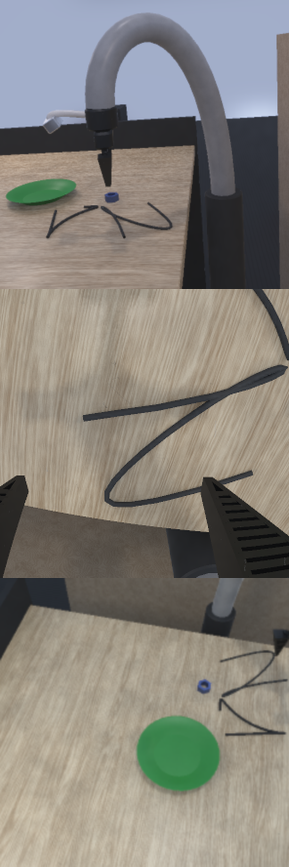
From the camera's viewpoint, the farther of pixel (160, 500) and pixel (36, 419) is pixel (160, 500).
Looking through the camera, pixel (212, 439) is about twenty-eight centimetres away.
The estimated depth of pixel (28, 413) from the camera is twenty-five centimetres.
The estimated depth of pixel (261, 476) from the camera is thirty centimetres.
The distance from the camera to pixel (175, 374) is twenty-four centimetres.
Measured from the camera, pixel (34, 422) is twenty-five centimetres away.
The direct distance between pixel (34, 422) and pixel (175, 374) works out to thirteen centimetres.
